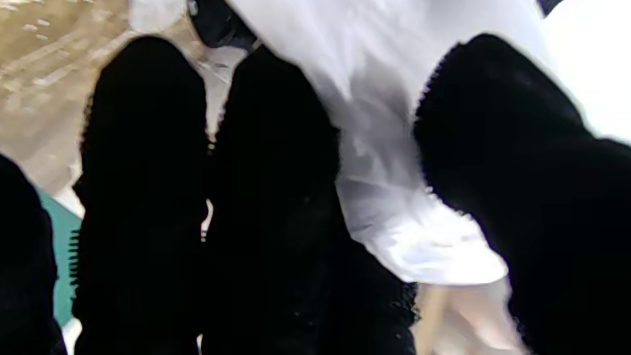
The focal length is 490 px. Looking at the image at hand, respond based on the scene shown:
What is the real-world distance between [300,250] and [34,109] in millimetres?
409

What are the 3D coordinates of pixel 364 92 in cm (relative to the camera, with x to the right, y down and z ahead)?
(0.8, -1.5, 9.1)

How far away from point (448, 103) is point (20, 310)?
0.280 feet

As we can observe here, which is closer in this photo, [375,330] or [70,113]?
[375,330]

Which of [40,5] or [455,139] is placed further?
[40,5]

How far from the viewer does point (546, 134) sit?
0.074 metres

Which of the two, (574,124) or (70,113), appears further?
(70,113)

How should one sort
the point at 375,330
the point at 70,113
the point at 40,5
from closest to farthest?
1. the point at 375,330
2. the point at 40,5
3. the point at 70,113

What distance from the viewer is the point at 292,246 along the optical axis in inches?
3.33

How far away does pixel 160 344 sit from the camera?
0.080m

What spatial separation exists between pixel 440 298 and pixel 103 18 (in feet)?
2.782

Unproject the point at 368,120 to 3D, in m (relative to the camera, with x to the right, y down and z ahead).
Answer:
(0.009, -0.010, 0.092)

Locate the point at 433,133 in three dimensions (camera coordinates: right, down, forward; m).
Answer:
(0.019, -0.007, 0.084)

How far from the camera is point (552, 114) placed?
76 millimetres

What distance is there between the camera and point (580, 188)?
6.5 centimetres

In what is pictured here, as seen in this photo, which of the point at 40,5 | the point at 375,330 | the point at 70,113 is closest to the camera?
the point at 375,330

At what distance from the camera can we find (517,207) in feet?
0.229

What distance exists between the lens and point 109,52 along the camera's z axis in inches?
18.19

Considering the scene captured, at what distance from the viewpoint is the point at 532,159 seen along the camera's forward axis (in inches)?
2.80

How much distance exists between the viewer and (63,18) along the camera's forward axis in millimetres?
341

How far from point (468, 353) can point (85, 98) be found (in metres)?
0.853

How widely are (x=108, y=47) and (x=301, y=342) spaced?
1.451 ft
